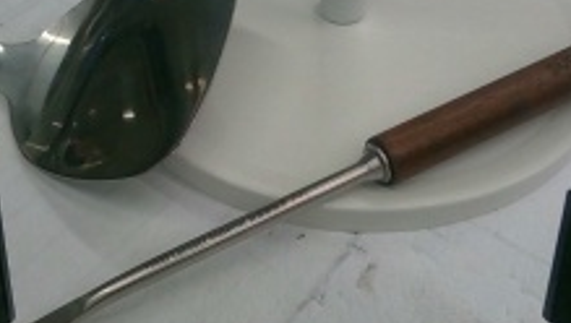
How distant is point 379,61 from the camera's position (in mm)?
230

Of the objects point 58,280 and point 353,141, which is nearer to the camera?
point 58,280

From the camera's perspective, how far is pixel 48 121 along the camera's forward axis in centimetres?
19.5

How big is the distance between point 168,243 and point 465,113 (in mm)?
104

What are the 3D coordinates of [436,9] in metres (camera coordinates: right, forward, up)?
(0.063, 0.253, 0.064)

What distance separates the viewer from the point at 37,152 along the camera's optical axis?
0.641 ft

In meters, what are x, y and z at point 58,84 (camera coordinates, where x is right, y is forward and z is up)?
(-0.082, 0.198, 0.028)

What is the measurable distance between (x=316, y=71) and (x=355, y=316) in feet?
0.323

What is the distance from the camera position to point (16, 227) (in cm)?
18.5

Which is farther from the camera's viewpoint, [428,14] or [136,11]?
[428,14]

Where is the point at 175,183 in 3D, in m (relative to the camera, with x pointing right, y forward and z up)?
(-0.039, 0.200, -0.008)

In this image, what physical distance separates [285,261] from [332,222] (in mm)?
20

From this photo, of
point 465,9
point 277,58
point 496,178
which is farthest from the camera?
point 465,9

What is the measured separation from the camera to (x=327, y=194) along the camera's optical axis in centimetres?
18.1

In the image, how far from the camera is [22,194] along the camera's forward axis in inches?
7.65

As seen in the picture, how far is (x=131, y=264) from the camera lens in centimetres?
17.8

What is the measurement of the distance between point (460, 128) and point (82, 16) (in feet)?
0.451

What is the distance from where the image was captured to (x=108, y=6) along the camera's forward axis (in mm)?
199

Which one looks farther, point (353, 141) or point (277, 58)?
point (277, 58)

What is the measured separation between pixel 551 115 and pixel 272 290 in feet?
0.379

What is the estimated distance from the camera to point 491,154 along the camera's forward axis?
7.76 inches

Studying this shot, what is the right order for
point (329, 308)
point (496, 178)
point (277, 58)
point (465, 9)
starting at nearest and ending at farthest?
point (329, 308) → point (496, 178) → point (277, 58) → point (465, 9)

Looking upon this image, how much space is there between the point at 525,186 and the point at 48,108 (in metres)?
0.166
